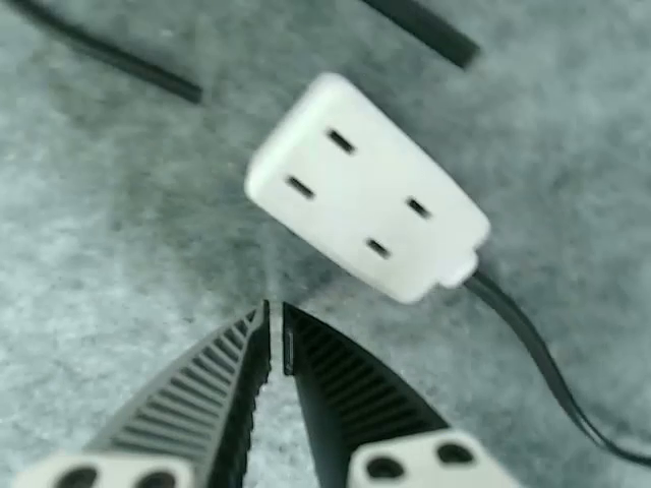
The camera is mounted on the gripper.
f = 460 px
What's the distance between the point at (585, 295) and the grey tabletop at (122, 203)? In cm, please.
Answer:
That's roughly 12.4 centimetres.
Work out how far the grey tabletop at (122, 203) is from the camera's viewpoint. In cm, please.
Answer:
Its depth is about 11.3 centimetres.
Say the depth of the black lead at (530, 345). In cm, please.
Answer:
Depth: 12.9 centimetres.
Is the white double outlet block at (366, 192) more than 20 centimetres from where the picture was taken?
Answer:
no
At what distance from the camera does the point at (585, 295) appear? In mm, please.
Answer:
The depth is 125 millimetres.
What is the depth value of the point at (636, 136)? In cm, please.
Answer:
Estimated at 11.0 centimetres.
